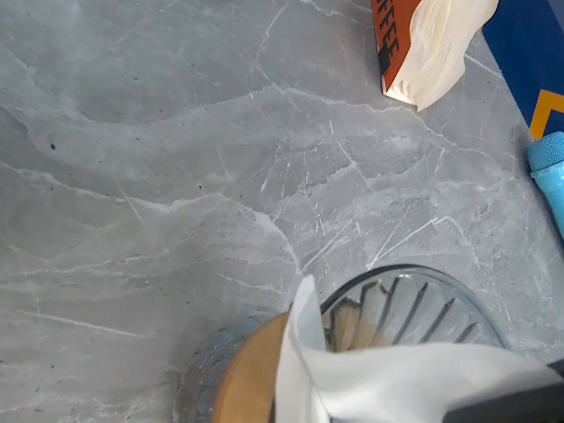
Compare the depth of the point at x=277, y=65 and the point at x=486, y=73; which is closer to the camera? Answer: The point at x=277, y=65
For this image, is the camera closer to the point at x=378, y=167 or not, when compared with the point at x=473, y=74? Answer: Yes
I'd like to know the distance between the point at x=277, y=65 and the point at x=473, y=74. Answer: About 25.3 centimetres
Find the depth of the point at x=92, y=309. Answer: About 24.4 centimetres
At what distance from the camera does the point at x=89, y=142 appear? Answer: About 27.3 centimetres
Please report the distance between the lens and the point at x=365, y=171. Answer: About 36.1 centimetres
